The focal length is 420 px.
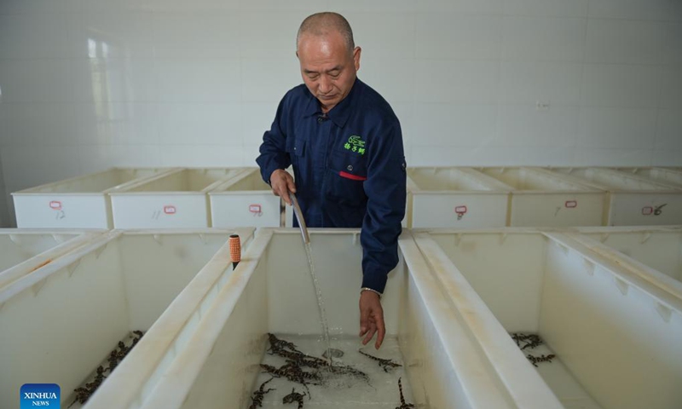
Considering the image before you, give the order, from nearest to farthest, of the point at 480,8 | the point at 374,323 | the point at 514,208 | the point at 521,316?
the point at 374,323 < the point at 521,316 < the point at 514,208 < the point at 480,8

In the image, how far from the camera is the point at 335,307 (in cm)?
123

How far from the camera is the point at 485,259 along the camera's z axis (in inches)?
49.1

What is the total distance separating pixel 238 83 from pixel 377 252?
201 centimetres

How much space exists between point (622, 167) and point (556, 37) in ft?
3.13

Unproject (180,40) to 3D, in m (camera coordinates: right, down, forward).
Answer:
(-1.02, -1.04, 2.65)

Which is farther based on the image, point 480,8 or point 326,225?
point 480,8

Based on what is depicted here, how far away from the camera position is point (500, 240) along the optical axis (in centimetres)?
123

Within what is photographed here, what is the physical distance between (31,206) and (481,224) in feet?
6.67

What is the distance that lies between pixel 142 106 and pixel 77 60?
0.49 meters

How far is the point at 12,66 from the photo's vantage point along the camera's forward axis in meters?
2.69

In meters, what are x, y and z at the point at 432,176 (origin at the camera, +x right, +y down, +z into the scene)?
(0.60, -0.18, 2.73)

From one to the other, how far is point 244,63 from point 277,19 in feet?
1.13

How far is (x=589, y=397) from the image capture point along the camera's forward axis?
3.43ft

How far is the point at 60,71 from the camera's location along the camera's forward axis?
2.70 m

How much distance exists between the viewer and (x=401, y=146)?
1.19m

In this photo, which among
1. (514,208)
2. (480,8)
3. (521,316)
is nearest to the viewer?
(521,316)

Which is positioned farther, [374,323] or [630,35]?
[630,35]

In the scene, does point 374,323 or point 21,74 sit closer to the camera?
point 374,323

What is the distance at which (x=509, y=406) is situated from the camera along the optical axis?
53 centimetres

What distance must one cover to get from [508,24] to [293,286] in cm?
233

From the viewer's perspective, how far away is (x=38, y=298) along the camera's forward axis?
918mm

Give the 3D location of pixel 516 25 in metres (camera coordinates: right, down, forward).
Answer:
(1.11, -1.14, 2.65)
